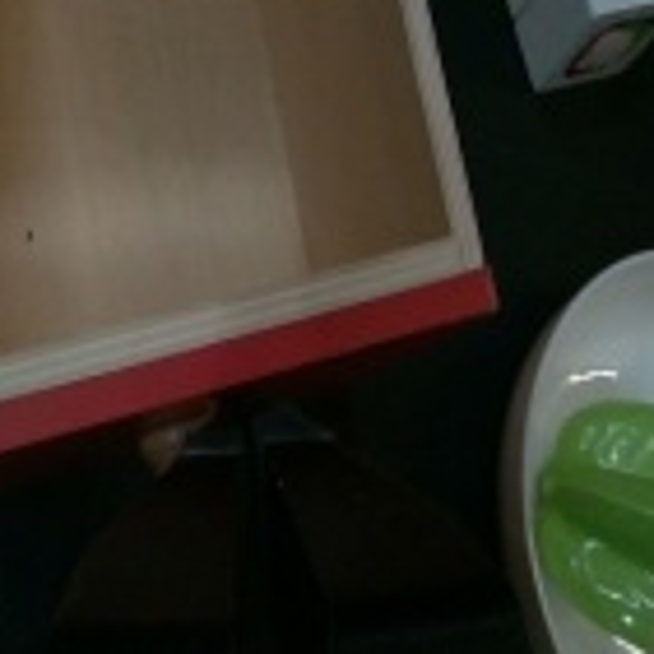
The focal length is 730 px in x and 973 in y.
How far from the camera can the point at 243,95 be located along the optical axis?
22.6 centimetres

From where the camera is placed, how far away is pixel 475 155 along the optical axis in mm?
250

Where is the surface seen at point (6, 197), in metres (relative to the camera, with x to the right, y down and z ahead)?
(-0.093, -0.028, 0.200)

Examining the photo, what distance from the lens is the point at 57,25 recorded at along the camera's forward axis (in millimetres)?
214

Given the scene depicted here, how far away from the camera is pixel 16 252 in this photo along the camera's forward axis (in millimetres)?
199

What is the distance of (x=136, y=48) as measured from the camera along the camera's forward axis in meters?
0.220

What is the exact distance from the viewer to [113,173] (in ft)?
0.690

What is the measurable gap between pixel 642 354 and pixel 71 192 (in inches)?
7.12

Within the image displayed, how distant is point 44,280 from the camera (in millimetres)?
199

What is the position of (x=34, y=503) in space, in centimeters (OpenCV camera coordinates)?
(-7.9, 3.6, 18.9)

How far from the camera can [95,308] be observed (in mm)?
201

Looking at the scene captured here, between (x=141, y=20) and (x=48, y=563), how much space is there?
12.6 cm

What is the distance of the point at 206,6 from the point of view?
0.750 feet

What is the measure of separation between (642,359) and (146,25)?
17.5 centimetres

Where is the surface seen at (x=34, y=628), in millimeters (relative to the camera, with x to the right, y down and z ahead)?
(-77, 60, 183)
